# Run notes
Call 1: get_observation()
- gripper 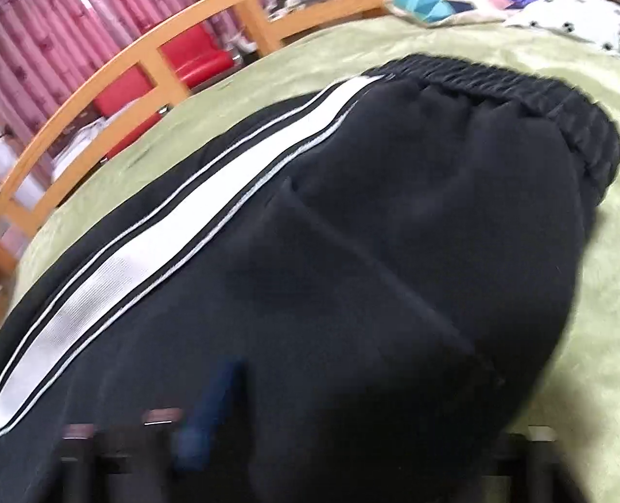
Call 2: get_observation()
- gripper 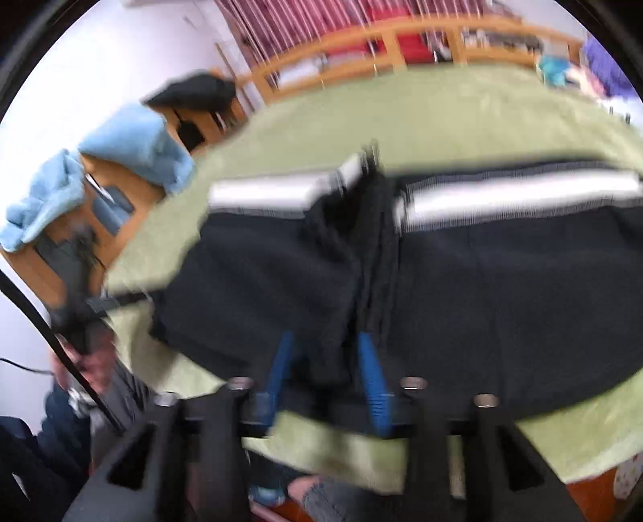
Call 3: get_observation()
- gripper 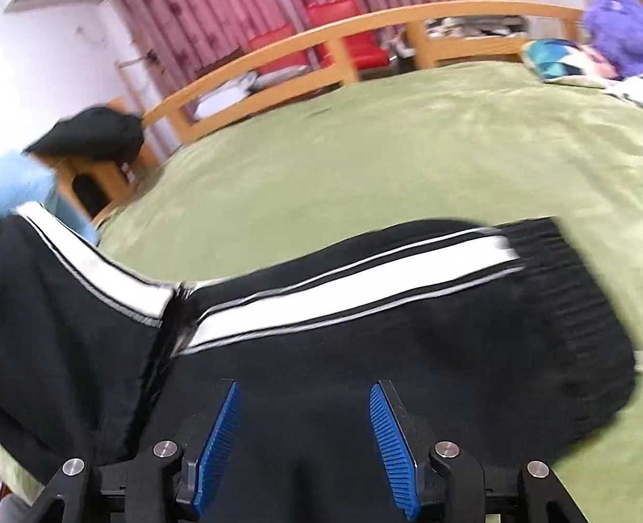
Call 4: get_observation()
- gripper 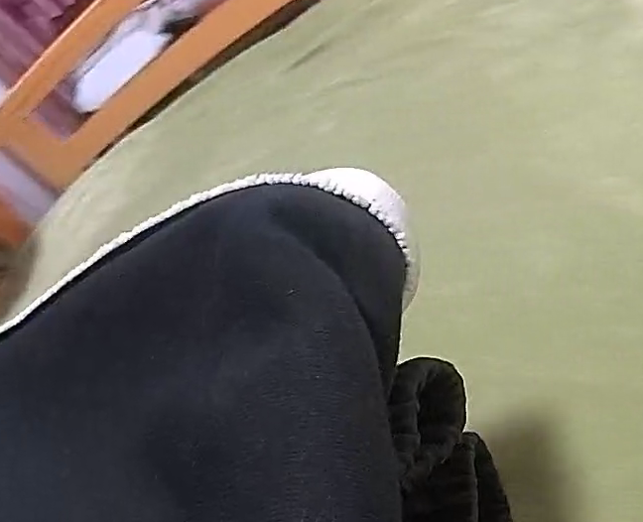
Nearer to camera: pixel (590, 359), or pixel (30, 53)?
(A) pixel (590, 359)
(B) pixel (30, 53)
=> (A)
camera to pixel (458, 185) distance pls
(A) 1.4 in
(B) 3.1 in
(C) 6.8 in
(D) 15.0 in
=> (D)
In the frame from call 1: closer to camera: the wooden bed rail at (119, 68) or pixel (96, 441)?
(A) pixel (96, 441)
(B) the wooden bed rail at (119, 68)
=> (A)
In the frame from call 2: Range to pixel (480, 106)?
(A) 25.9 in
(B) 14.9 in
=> (B)
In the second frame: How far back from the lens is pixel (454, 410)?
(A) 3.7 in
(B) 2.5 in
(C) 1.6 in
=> (B)
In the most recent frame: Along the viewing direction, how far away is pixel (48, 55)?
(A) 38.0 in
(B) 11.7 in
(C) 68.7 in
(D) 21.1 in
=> (A)
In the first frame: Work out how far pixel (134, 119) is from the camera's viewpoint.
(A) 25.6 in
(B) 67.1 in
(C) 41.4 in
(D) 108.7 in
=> (A)
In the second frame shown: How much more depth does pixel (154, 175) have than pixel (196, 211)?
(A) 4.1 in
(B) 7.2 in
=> (B)
